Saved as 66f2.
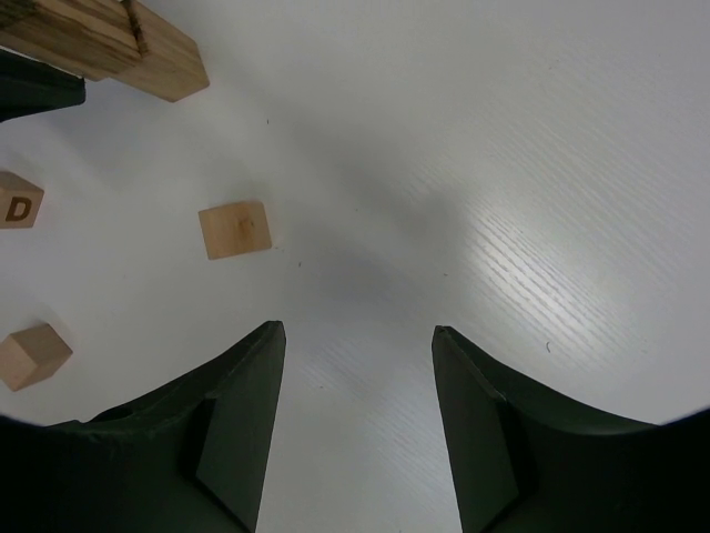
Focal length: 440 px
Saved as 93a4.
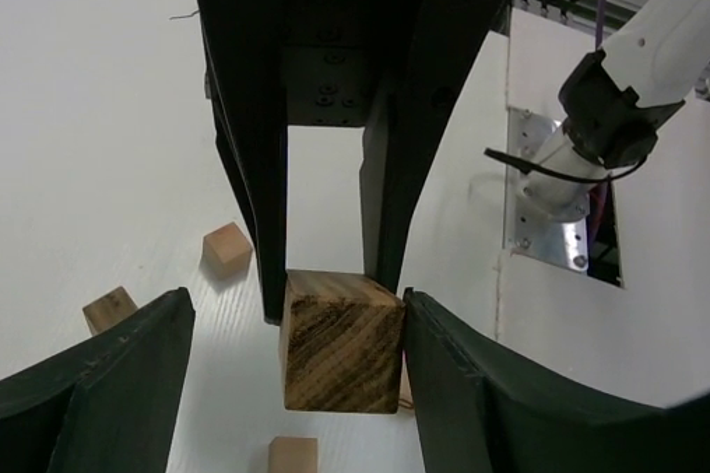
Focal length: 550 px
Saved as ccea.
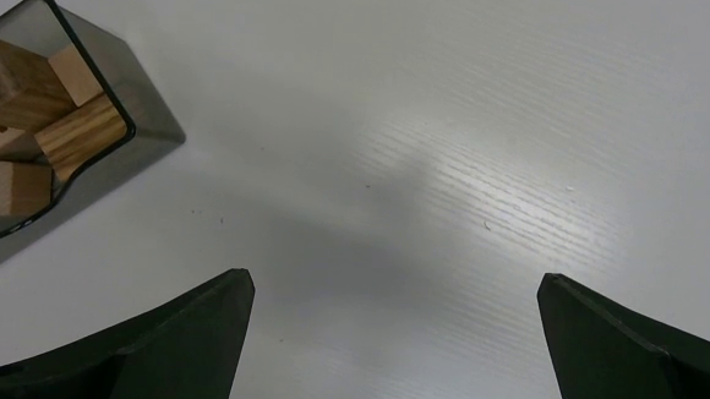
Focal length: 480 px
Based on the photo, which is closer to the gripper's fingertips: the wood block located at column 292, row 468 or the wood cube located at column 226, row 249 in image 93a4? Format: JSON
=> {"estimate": "wood block"}
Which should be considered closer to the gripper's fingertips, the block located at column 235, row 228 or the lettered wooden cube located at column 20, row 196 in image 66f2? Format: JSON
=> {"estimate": "block"}
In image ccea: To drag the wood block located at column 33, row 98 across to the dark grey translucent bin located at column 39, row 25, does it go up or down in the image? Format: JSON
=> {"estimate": "up"}
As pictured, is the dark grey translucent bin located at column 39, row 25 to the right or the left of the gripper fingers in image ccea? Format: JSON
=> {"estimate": "left"}
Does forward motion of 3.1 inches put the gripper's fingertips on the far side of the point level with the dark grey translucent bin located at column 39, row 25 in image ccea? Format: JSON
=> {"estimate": false}
